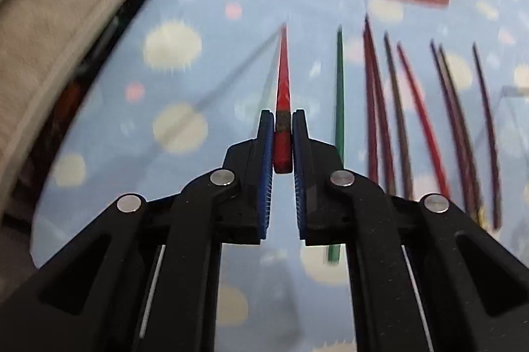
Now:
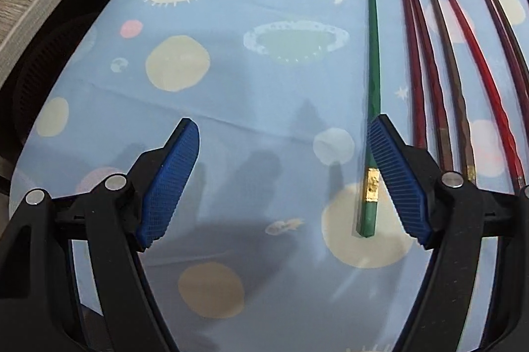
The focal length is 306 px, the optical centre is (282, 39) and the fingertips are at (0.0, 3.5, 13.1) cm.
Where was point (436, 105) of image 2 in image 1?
[387, 166]
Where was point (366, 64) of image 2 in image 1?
[333, 132]
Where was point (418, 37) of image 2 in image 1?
[376, 108]
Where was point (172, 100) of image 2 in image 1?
[179, 161]
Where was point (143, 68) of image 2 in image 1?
[149, 131]
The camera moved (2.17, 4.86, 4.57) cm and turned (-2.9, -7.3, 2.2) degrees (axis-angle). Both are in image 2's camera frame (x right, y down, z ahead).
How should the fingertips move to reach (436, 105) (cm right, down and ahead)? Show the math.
Same point in image 1: (387, 166)
Lens distortion: too large to triangulate
Depth by eye: about 18.0 cm
Right of the camera: about 10.1 cm
Down from the camera: about 4.4 cm
From the fingertips = (right, down, depth) - fingertips = (10.1, 4.4, 18.0) - (0.0, 3.5, 13.1) = (10.1, 0.9, 4.9) cm
Between the fingers? no
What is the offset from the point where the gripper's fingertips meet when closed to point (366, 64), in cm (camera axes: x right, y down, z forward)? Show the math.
Same point in image 1: (333, 132)
Lens distortion: too large to triangulate
Depth by eye: about 20.4 cm
Right of the camera: about 5.8 cm
Down from the camera: about 1.7 cm
From the fingertips = (right, down, depth) - fingertips = (5.8, 1.7, 20.4) - (0.0, 3.5, 13.1) = (5.8, -1.8, 7.3) cm
Between the fingers? no
